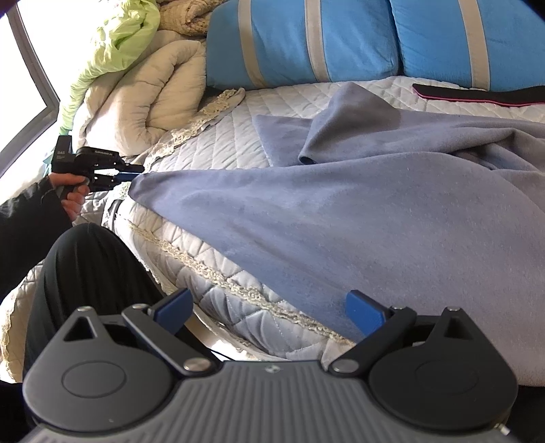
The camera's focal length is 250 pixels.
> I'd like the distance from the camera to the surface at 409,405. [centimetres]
3.8
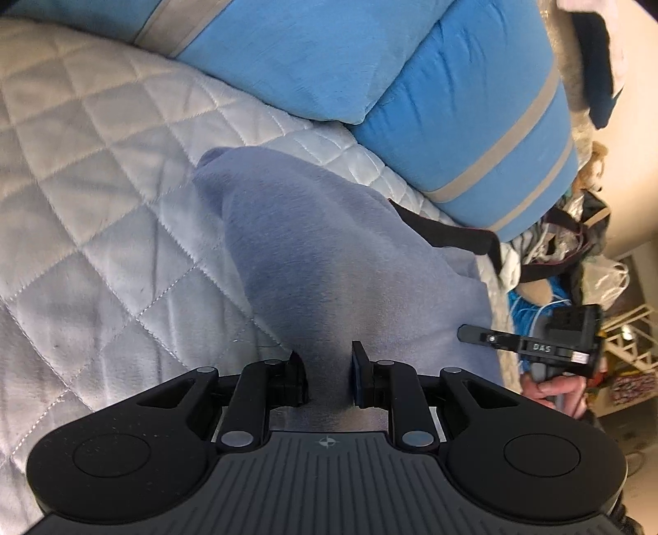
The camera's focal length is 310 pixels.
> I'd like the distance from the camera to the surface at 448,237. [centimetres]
42.9
